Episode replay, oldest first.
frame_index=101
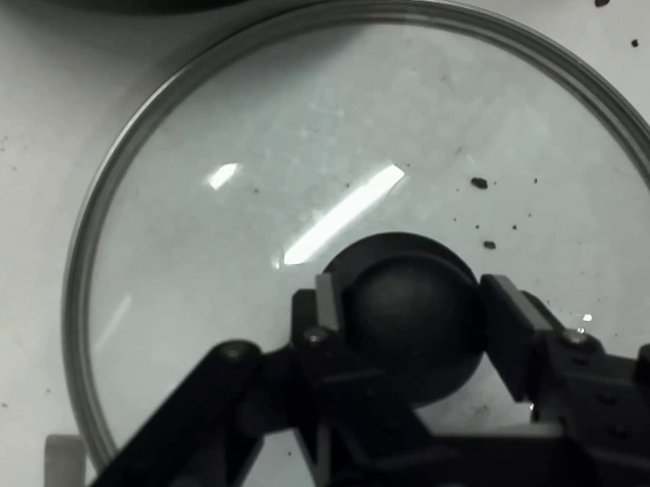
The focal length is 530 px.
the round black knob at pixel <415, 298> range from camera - 6.3 inches
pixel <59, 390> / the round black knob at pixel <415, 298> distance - 6.1 inches
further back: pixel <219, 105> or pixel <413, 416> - pixel <219, 105>
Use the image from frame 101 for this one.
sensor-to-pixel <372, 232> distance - 8.5 inches
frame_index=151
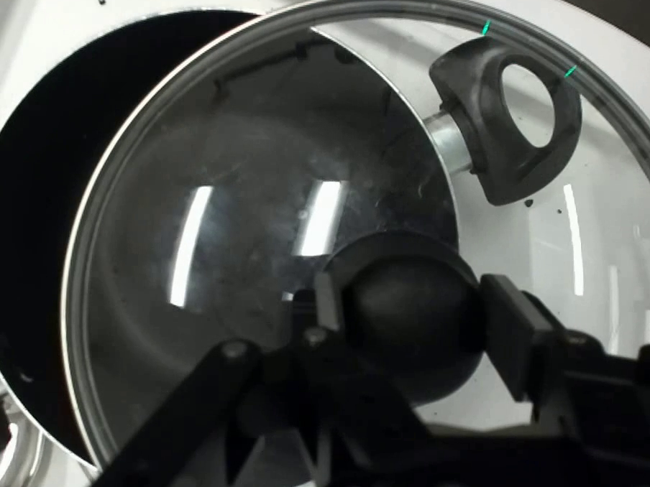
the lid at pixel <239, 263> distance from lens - 8.4 inches
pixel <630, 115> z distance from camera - 8.5 inches
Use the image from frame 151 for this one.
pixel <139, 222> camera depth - 8.4 inches
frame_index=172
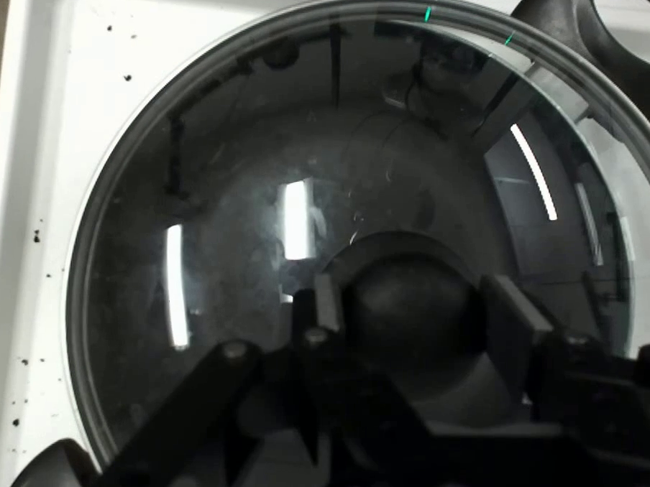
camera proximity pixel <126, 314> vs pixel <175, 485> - pixel <175, 485>
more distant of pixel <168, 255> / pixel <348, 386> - pixel <168, 255>
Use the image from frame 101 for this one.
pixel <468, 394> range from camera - 8.3 inches
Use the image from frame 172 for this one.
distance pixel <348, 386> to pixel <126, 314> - 5.7 inches
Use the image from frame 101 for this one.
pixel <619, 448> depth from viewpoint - 3.4 inches
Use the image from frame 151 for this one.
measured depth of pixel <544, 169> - 10.4 inches
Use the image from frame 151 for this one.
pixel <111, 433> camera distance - 8.1 inches
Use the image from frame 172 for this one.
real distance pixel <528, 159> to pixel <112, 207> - 6.8 inches
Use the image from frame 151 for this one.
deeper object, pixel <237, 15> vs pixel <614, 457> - pixel <237, 15>
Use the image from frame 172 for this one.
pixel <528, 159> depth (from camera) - 8.7 inches
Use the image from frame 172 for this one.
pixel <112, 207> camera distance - 8.5 inches
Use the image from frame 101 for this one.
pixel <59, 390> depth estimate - 8.4 inches
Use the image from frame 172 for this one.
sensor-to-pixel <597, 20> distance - 9.0 inches
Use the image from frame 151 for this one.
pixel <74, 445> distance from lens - 10.5 inches
